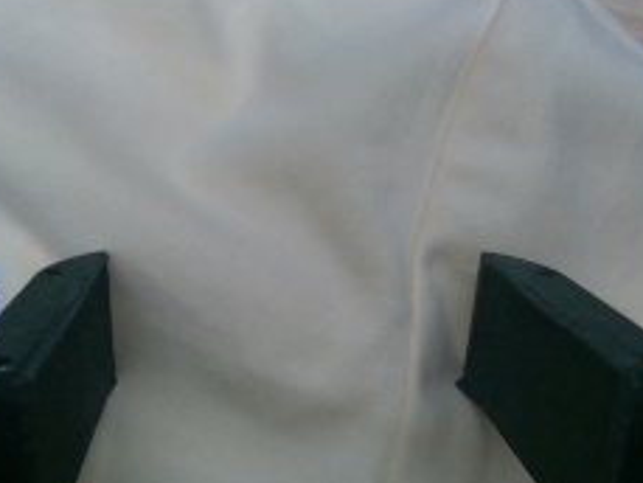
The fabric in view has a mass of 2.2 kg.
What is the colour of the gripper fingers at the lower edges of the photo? Very dark green or black
In this picture, how far from the camera is the spot at x=307, y=172? Reply in plain English. Maybe 0.109 m.
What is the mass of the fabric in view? The fabric has a mass of 2.2 kg.
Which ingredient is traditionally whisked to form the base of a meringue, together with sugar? Egg whites
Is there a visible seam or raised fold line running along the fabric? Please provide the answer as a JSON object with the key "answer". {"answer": "yes"}
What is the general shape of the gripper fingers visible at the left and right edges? They are blocky and angular, with flat faces and distinct edges.
